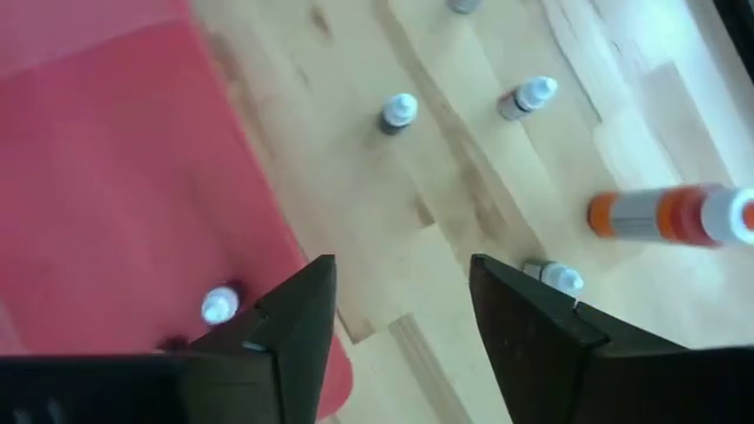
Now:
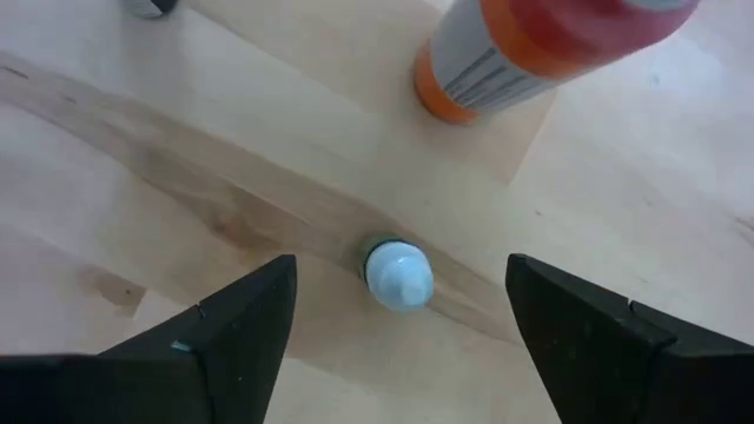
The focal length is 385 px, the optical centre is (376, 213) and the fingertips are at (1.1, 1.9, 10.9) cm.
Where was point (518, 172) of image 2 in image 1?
[610, 272]
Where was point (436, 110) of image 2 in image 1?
[594, 224]
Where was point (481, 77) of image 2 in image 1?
[635, 224]
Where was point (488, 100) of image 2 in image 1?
[626, 233]
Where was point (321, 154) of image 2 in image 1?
[536, 212]
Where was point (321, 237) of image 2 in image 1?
[515, 247]
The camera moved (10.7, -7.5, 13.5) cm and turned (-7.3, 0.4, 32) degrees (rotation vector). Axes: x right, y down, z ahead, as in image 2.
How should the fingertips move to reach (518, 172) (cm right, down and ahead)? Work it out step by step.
Match in image 1: (610, 272)
Lens distortion: small
With the camera's turn undone = (610, 272) rotated by (7.3, -0.4, -32) degrees = (591, 92)
Shift in y = 92 - 172 = -80 px
Pixels from centre = 92 - 213 = -121 px
Depth = (focal length · move down - pixels from centre · move ahead) / shift = (385 · (-7.5) - (-121) · 13.5) / (-80) = (-2887.5 - (-1633.5)) / (-80) = -1254 / (-80) = 15.7 cm
Right of the camera = (x - centre x) · depth / focal length = (518 - 376) · 15.7 / 385 = 5.8 cm
Down from the camera = (y - centre y) · depth / focal length = (172 - 213) · 15.7 / 385 = -1.7 cm
From the fingertips = (right, down, depth) - fingertips = (5.8, -1.7, 15.7) - (1.1, 1.9, 10.9) = (4.7, -3.6, 4.8) cm
Between the fingers? no
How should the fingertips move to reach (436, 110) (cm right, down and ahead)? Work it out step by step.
Match in image 1: (594, 224)
Lens distortion: small
With the camera's turn undone = (594, 224) rotated by (7.3, -0.4, -32) degrees = (554, 58)
Shift in x = 554 - 436 = 118 px
Pixels from centre = 554 - 376 = 178 px
Depth = (focal length · move right - pixels from centre · move ahead) / shift = (385 · 10.7 - 178 · 13.5) / 118 = (4119.5 - 2403) / 118 = 1716.5 / 118 = 14.5 cm
Right of the camera = (x - centre x) · depth / focal length = (436 - 376) · 14.5 / 385 = 2.3 cm
Down from the camera = (y - centre y) · depth / focal length = (110 - 213) · 14.5 / 385 = -3.9 cm
From the fingertips = (right, down, depth) - fingertips = (2.3, -3.9, 14.5) - (1.1, 1.9, 10.9) = (1.2, -5.8, 3.6) cm
Between the fingers? no
